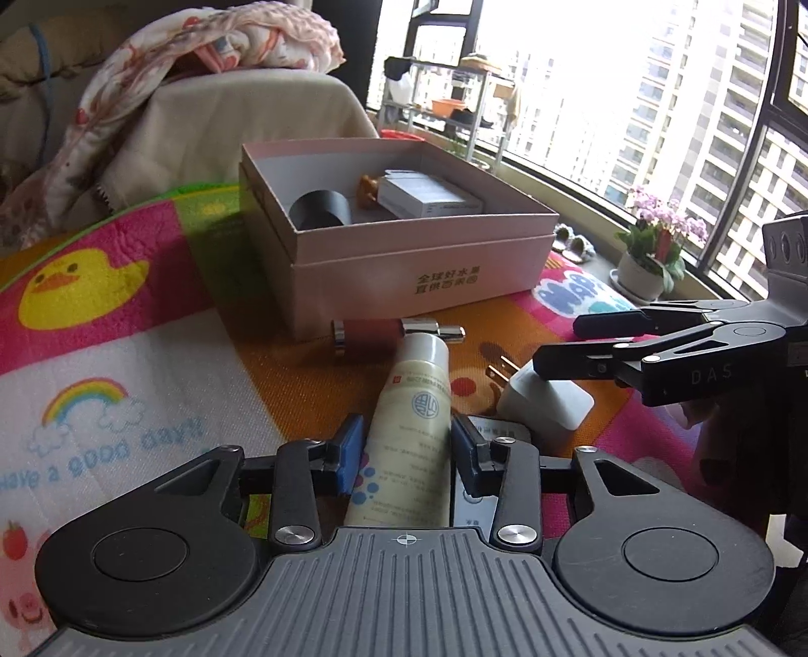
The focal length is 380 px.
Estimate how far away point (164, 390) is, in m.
0.165
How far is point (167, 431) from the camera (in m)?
0.148
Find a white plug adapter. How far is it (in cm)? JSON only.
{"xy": [547, 404], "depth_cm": 17.4}
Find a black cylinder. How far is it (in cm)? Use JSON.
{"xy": [320, 209], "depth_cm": 24.1}
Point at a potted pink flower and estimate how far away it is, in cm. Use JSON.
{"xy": [656, 248], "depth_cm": 137.0}
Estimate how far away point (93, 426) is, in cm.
13.4
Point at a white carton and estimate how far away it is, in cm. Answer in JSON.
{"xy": [430, 194], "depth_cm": 30.0}
